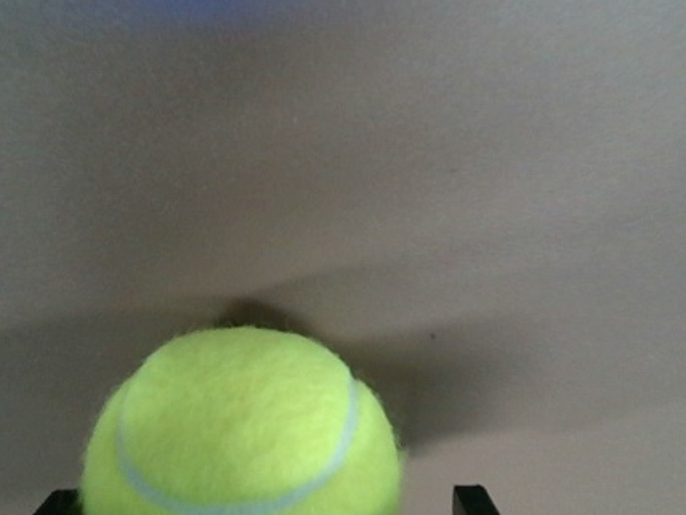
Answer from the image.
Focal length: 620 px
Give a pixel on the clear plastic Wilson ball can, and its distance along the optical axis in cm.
clear plastic Wilson ball can not found
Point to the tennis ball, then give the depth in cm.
(244, 485), 10.9 centimetres
